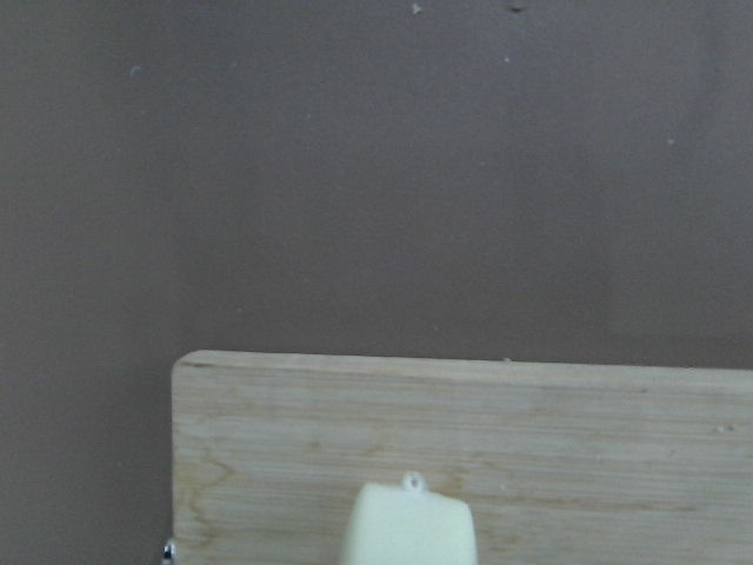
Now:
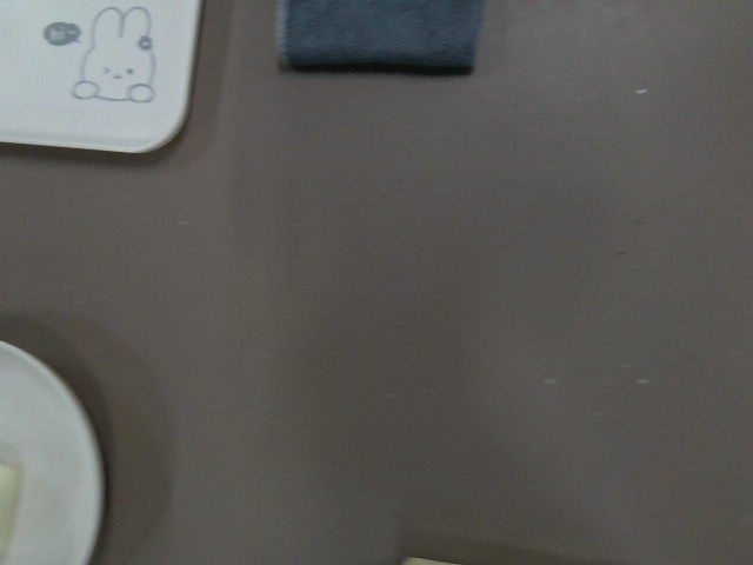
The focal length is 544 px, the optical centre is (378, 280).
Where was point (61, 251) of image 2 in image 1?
out of view
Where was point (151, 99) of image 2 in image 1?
out of view
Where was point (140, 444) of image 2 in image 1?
out of view
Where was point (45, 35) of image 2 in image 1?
out of view
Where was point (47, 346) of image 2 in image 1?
out of view
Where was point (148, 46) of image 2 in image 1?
out of view
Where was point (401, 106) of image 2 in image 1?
out of view
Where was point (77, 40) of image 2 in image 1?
out of view
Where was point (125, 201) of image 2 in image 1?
out of view
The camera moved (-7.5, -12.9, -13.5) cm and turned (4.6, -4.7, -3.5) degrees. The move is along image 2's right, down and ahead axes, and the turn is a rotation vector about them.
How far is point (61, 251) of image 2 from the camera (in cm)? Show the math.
In image 1: out of view, so can't triangulate
Estimated depth ≈ 36.6 cm
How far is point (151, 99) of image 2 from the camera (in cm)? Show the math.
In image 1: out of view, so can't triangulate
Estimated depth ≈ 35.3 cm
